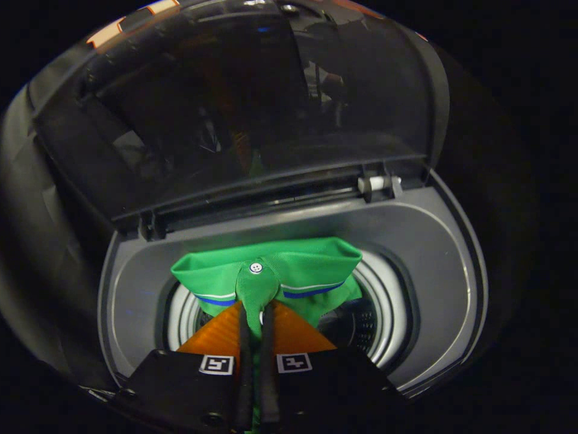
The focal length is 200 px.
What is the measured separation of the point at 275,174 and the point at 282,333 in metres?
0.136

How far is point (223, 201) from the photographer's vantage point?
0.570ft

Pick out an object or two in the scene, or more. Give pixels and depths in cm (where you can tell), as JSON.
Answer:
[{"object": "green shirt", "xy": [287, 270], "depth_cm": 15.4}, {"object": "washing machine", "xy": [431, 241]}, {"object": "drum", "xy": [383, 313]}]

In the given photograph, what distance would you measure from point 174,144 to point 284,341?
0.177m

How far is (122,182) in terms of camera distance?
144 millimetres

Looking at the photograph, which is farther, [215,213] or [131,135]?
[215,213]

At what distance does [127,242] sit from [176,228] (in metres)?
0.066

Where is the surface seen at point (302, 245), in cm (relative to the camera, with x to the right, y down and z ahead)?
(1.2, 2.8, 16.8)

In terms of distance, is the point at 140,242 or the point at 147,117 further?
the point at 140,242

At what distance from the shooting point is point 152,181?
0.500 ft

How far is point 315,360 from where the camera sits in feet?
0.198

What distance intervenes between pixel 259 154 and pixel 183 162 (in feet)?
0.217

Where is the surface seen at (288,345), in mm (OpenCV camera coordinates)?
(3, 74, 81)

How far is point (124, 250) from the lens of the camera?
0.152m

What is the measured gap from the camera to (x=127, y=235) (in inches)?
6.56

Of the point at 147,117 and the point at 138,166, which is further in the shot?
the point at 138,166

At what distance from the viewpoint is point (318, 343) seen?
8.2 cm

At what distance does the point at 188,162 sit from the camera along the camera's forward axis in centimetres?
14.7
